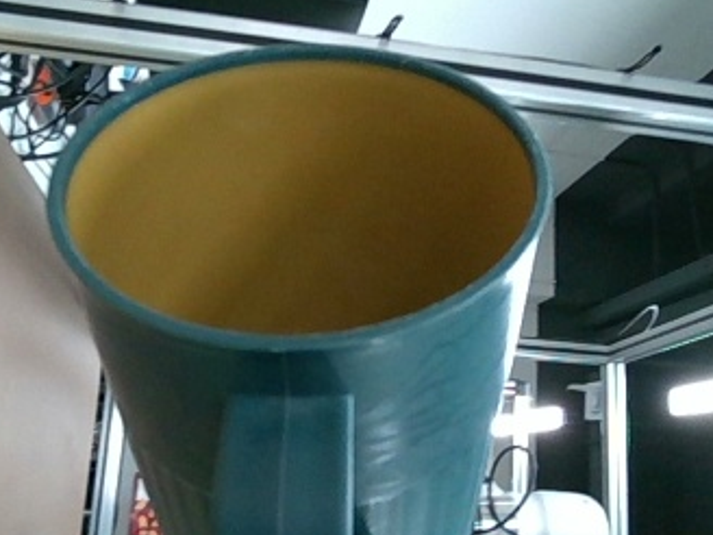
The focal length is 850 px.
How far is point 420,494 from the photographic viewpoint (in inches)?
5.58

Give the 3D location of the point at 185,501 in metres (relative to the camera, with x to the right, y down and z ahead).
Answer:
(-0.029, 0.040, 0.142)

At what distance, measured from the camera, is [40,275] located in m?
1.166

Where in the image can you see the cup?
(307,331)

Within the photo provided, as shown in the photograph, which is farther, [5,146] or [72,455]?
[72,455]

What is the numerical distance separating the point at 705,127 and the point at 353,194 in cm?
64.7

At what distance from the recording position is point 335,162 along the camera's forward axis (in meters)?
0.172

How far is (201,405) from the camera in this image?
12.1 cm

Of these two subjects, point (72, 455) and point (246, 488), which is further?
point (72, 455)

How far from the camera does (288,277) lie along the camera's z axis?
0.187 metres

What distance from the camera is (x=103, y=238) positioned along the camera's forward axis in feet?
0.476

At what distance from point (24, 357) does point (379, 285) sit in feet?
3.416

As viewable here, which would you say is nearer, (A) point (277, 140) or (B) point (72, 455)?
(A) point (277, 140)

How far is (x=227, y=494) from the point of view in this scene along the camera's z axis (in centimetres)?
10.8

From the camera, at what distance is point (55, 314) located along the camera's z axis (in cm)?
128.4

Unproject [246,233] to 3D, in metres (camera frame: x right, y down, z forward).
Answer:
(-0.023, -0.007, 0.177)

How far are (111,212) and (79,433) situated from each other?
1538 millimetres

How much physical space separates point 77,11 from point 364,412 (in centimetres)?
63.2
